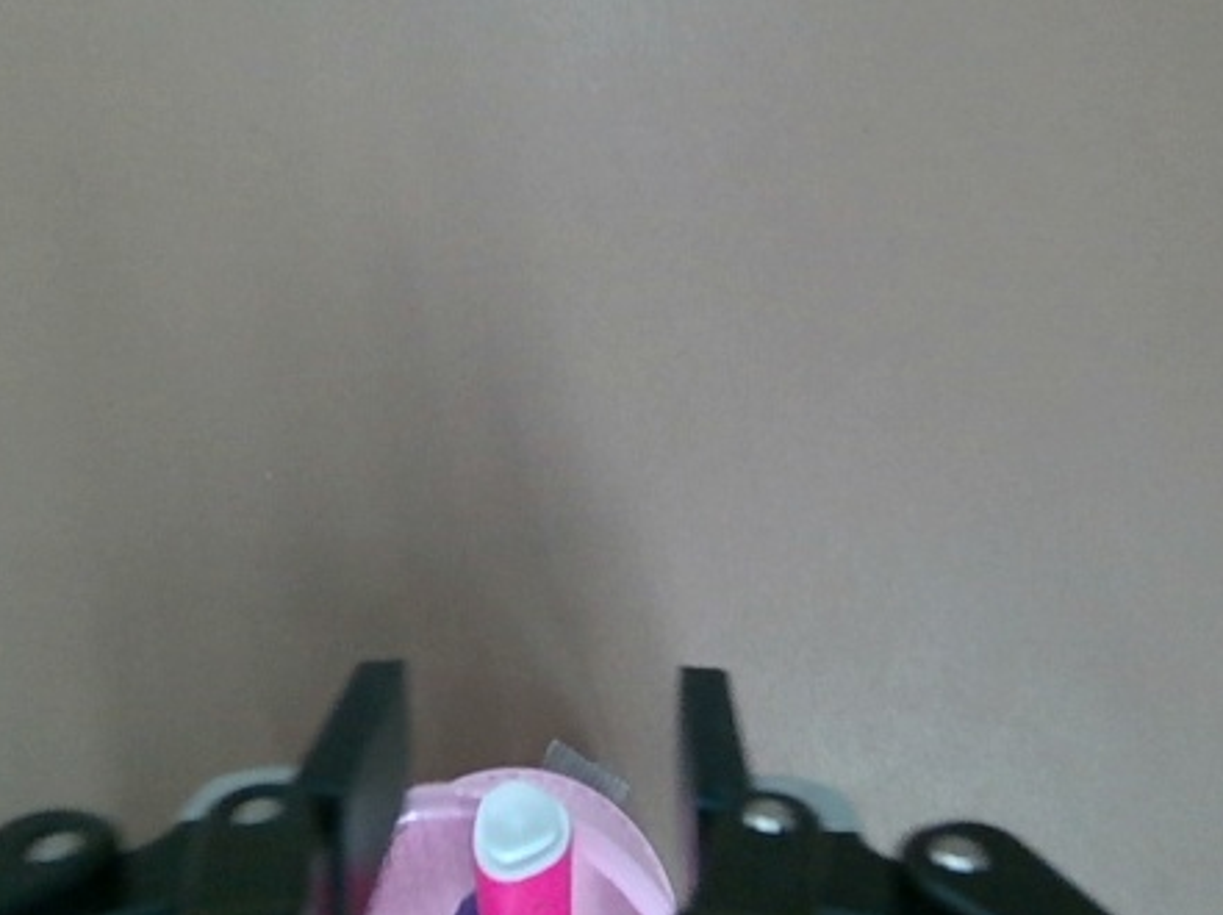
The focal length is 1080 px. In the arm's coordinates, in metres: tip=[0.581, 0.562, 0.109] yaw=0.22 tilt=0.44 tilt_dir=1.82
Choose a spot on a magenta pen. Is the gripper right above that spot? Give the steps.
Magenta pen: pixel (519, 819)
Where the gripper would land: (580, 713)
Offset right in the image ≈ -0.004 m
Offset up in the image ≈ -0.012 m
Image right, in the arm's axes = (cos(yaw), sin(yaw)) = (cos(0.22), sin(0.22)) = (0.976, 0.218)
Image up, in the arm's axes = (-sin(yaw), cos(yaw)) = (-0.218, 0.976)
Move = offset right · image right + offset up · image up = -0.004 · (0.976, 0.218) + (-0.012) · (-0.218, 0.976) = (-0.001, -0.013) m
Target = tip + move = (0.581, 0.562) + (-0.001, -0.013) = (0.580, 0.549) m
Length of the move = √((-0.001)² + (-0.013)²) = 0.013 m
Lined up (within 0.02 m)? 0.013 < 0.02, so yes
